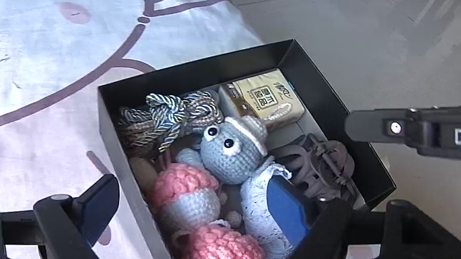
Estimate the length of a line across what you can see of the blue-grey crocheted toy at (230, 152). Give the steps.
Physical size ≈ 5.2 cm
Endpoints: (206, 127), (251, 175)
Apparent size = √((251 - 206)² + (175 - 127)²) = 66 px
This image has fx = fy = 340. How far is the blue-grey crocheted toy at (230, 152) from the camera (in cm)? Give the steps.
Depth = focal length × physical size / apparent size = 340 × 5.2 / 66 = 26.8 cm
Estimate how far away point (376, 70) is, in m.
0.71
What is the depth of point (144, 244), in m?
0.25
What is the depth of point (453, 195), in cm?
55.9
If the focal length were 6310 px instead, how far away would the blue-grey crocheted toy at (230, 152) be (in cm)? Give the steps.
Depth = focal length × physical size / apparent size = 6310 × 5.2 / 66 = 497.2 cm
